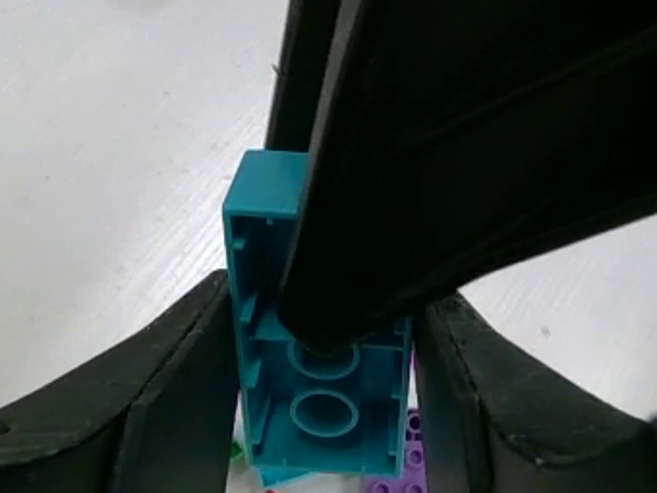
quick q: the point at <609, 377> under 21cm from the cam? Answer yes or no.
No.

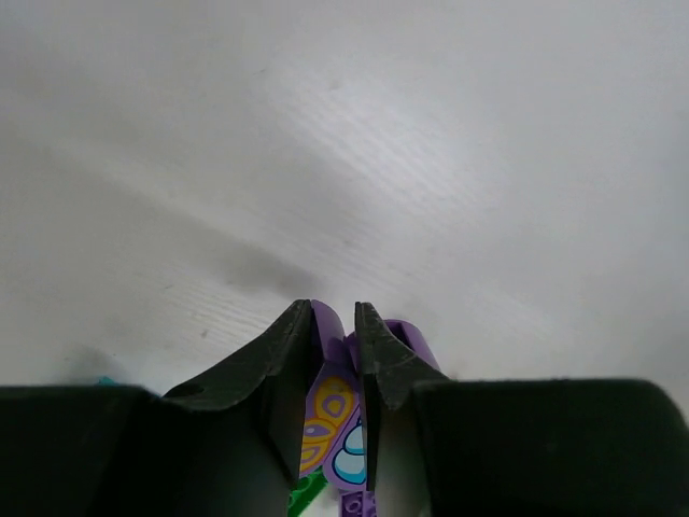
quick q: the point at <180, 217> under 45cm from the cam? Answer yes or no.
Yes.

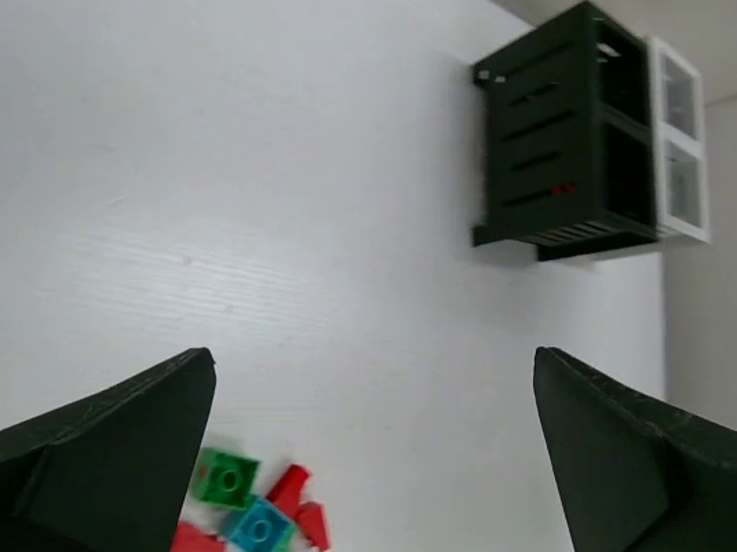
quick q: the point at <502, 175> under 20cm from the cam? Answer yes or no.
No.

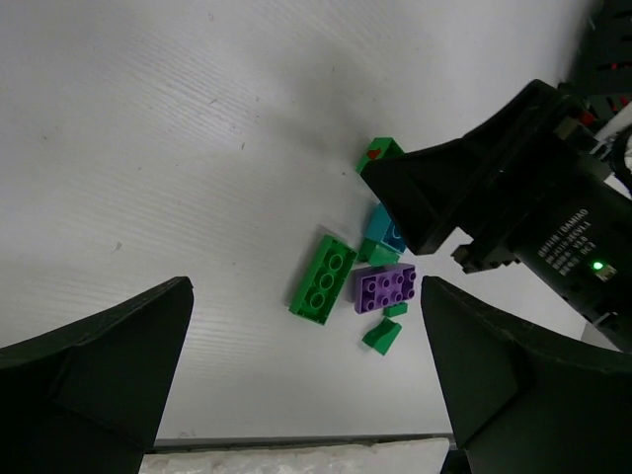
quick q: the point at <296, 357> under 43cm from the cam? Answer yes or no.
Yes.

